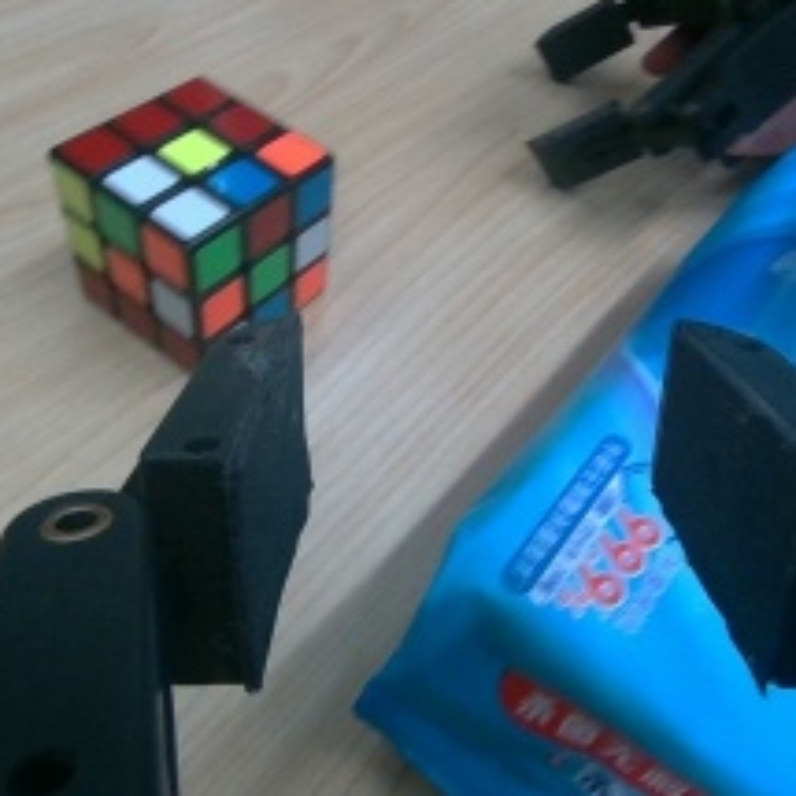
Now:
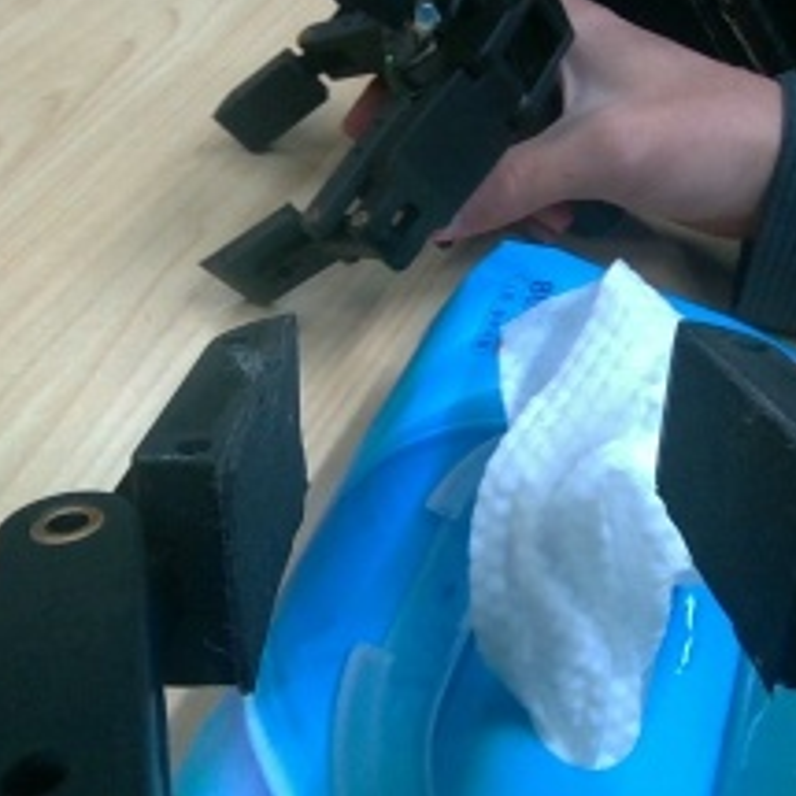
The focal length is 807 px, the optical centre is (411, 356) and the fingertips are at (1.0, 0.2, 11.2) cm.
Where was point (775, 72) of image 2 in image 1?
out of view
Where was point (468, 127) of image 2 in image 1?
[793, 50]
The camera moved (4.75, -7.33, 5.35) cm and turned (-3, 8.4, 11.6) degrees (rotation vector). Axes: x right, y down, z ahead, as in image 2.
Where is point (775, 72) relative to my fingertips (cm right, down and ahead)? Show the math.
Same point in image 1: out of view, so can't triangulate
Depth by eye ≈ 26.8 cm
Right of the camera = (x − centre x) × depth ÷ focal length = (775 − 411) × 26.8 ÷ 807 = 12.1 cm
Down from the camera = (y − centre y) × depth ÷ focal length = (72 − 356) × 26.8 ÷ 807 = -9.4 cm
From the fingertips = (right, down, depth) − fingertips = (12.1, -9.4, 26.8) − (1.0, 0.2, 11.2) = (11.1, -9.6, 15.6) cm
Between the fingers? no
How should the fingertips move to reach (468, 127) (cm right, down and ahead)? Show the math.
Same point in image 1: (793, 50)
Lens distortion: small
Without the rotation = (793, 50) rotated by (3, -8.4, -11.6) degrees = (594, -40)
Shift in y = -40 − 127 = -167 px
Pixels from centre = -40 − 356 = -396 px
Depth = (focal length × move down − pixels from centre × move ahead) ÷ shift = (807 × (-7.33) − (-396) × 5.35) ÷ (-167) = (-5915.31 − (-2118.6)) ÷ (-167) = -3796.71 ÷ (-167) = 22.7 cm
Right of the camera = (x − centre x) × depth ÷ focal length = (468 − 411) × 22.7 ÷ 807 = 1.6 cm
Down from the camera = (y − centre y) × depth ÷ focal length = (127 − 356) × 22.7 ÷ 807 = -6.4 cm
From the fingertips = (right, down, depth) − fingertips = (1.6, -6.4, 22.7) − (1.0, 0.2, 11.2) = (0.6, -6.6, 11.5) cm
Between the fingers? no
